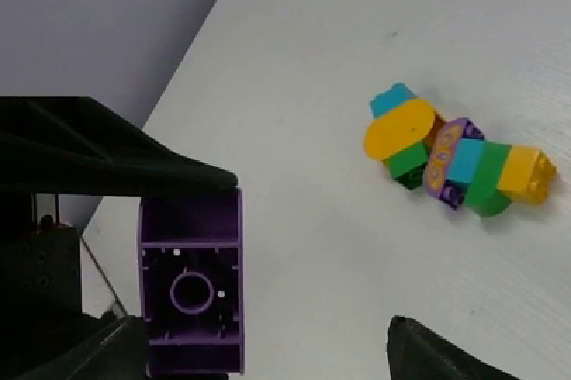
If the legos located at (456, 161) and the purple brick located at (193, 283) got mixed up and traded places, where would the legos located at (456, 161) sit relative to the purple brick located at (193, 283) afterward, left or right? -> left
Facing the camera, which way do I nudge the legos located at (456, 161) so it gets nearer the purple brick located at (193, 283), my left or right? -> right
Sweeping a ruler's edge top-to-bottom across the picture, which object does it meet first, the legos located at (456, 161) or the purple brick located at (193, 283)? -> the legos
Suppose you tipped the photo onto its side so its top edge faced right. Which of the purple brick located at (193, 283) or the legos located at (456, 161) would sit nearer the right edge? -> the legos
